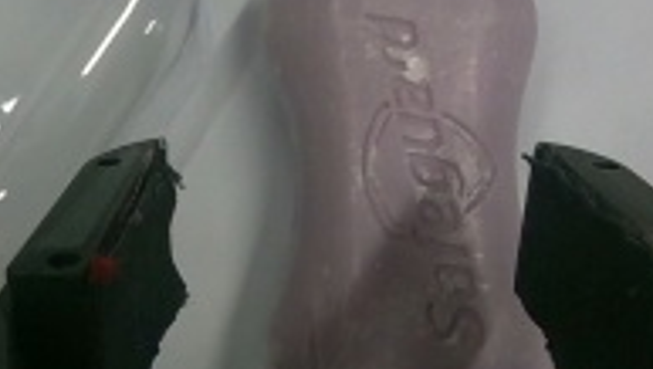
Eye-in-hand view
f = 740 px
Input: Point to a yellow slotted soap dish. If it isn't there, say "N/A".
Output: N/A
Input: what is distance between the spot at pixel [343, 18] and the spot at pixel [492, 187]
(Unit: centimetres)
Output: 3.8 cm
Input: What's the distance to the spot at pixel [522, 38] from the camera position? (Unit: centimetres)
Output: 13.1 cm
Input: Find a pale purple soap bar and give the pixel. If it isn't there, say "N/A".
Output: [411, 211]
